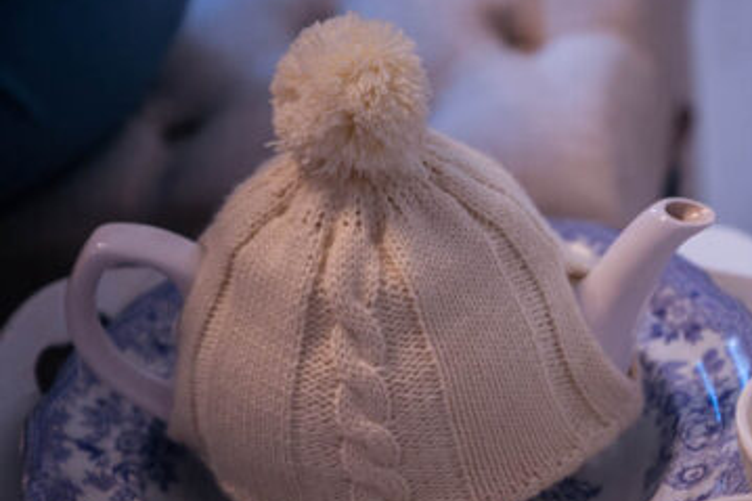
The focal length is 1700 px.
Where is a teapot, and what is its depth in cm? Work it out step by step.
Pixel: (380, 317)
Edge pixels: (78, 260), (631, 361)
Apparent span = sqrt((631 - 78)**2 + (361 - 260)**2) = 562 px
Real span ~ 19.3 cm
Distance from the camera = focal length * real span / apparent span = 1700 * 19.3 / 562 = 58.4 cm
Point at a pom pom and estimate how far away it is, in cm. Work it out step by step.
Pixel: (350, 99)
Edge pixels: (336, 17), (365, 175)
Apparent span = sqrt((365 - 336)**2 + (175 - 17)**2) = 161 px
Real span ~ 5.3 cm
Distance from the camera = focal length * real span / apparent span = 1700 * 5.3 / 161 = 56.0 cm
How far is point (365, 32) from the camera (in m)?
0.578
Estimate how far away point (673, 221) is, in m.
0.597
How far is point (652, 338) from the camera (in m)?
0.693
